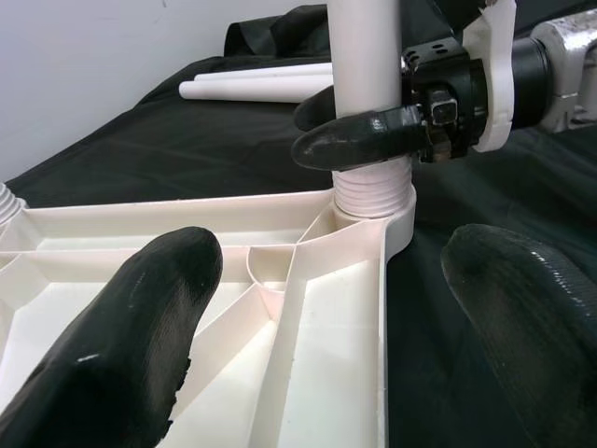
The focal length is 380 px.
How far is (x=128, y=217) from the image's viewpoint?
0.932 ft

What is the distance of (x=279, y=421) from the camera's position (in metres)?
0.166

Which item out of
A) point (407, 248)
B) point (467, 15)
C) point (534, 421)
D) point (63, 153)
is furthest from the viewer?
point (63, 153)

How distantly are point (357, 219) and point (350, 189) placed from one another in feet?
0.061

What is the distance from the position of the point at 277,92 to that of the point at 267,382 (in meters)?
0.389

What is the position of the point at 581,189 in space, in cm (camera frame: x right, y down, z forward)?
(19.7, -2.3, 26.2)

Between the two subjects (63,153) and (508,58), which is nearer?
(508,58)

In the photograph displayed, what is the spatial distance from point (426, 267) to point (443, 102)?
0.100 meters

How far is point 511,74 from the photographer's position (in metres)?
0.181

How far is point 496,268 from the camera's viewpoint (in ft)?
0.254

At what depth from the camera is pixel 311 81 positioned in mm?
462

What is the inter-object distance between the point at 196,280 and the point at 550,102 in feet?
0.666

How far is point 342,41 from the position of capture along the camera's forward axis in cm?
19.2

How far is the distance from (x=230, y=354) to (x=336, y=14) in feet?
0.597

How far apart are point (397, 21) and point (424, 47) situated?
0.028 meters

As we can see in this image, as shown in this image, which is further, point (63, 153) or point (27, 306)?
point (63, 153)

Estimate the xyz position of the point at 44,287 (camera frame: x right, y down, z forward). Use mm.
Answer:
(-184, 47, 271)

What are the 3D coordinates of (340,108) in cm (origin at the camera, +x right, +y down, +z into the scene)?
(2.3, -6.4, 21.2)

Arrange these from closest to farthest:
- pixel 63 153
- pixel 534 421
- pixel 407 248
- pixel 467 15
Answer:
1. pixel 534 421
2. pixel 467 15
3. pixel 407 248
4. pixel 63 153

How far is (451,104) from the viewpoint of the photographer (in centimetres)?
18.6

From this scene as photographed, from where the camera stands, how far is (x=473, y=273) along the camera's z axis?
0.086m

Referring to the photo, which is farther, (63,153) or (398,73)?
(63,153)

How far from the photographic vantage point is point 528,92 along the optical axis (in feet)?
0.623
